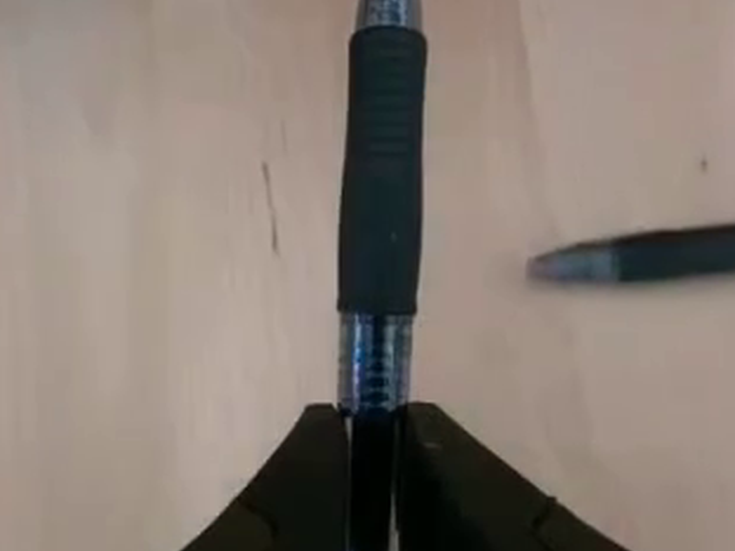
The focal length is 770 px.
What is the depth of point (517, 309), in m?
0.174
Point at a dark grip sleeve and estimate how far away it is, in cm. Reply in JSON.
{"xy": [385, 52], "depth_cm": 9.6}
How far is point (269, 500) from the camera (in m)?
0.074
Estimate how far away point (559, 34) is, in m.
0.187
